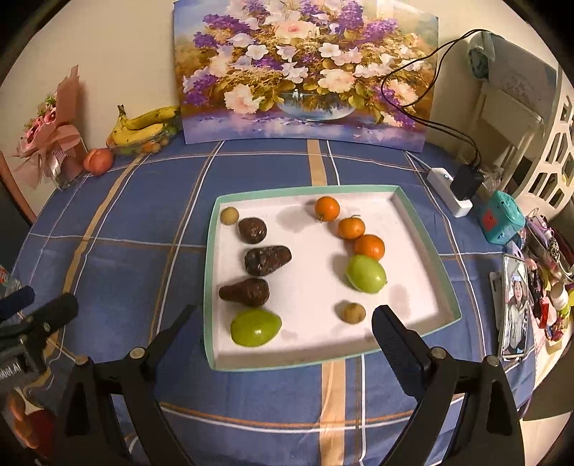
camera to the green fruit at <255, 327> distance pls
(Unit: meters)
Its depth is about 0.199 meters.
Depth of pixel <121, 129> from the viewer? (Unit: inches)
The depth is 16.0 inches.
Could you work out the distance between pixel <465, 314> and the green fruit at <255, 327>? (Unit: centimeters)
Around 28.5 centimeters.
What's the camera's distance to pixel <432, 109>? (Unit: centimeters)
The camera is 41.9 centimeters from pixel <432, 109>.
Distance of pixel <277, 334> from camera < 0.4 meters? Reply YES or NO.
YES
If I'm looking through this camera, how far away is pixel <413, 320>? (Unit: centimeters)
It's roughly 22.7 centimeters from the lens.
